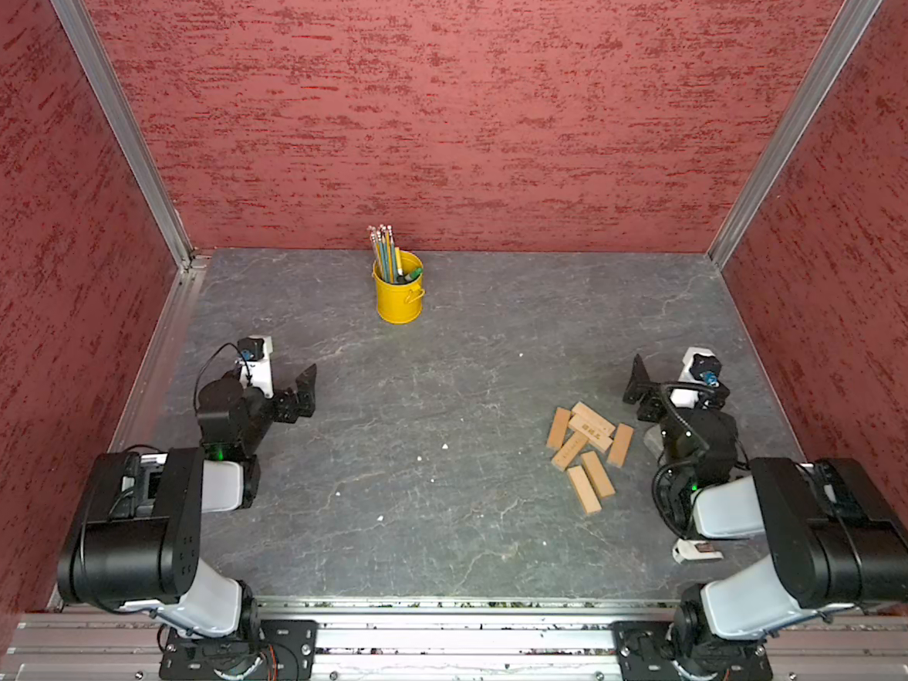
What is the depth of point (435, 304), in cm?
115.1
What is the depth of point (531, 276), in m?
1.211
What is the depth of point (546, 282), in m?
1.193
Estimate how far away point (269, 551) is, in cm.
84.1
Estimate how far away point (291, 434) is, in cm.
96.4
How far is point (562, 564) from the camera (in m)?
0.833
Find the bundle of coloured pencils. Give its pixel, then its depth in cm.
(390, 262), 105.3 cm
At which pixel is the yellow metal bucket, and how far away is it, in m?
(399, 302), 1.063 m
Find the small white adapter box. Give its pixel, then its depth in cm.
(684, 550), 82.3 cm
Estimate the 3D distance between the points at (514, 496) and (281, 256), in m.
0.703
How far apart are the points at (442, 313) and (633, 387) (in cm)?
42.8
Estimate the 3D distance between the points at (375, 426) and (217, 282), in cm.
48.8
